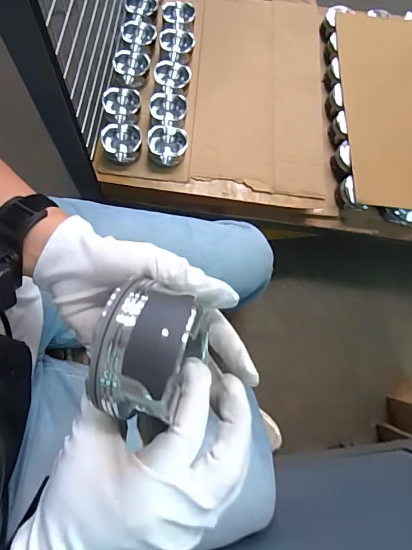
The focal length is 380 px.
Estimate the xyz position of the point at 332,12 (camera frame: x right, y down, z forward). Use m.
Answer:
(0.364, -0.742, 0.965)

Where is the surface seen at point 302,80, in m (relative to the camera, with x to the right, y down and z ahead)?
(0.237, -0.478, 0.869)

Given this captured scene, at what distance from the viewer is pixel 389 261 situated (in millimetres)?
1028

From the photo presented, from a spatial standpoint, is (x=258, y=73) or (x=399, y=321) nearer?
(x=258, y=73)

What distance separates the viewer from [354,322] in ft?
3.549

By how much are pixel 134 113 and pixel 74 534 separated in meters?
0.724

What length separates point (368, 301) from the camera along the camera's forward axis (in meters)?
1.066

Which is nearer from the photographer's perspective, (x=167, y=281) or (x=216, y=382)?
(x=167, y=281)

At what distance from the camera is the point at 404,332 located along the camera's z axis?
108.0cm

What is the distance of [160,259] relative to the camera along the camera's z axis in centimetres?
27.4

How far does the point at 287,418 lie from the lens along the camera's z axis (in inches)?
42.71

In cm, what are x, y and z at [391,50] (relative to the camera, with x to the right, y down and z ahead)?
(50.0, -60.3, 95.6)

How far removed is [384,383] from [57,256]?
100.6cm

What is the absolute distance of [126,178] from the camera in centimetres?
79.0

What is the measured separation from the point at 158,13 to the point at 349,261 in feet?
2.603

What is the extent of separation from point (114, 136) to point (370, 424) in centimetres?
91.3

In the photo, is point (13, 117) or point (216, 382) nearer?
point (216, 382)

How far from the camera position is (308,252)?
1.033 m

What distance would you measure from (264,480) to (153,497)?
33.1cm

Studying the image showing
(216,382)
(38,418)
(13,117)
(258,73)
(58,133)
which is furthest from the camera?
(258,73)

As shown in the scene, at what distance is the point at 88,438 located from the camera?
0.872 ft

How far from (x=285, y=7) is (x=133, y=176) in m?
0.631

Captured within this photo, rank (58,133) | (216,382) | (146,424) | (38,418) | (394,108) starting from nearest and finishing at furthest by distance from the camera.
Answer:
1. (146,424)
2. (216,382)
3. (38,418)
4. (58,133)
5. (394,108)
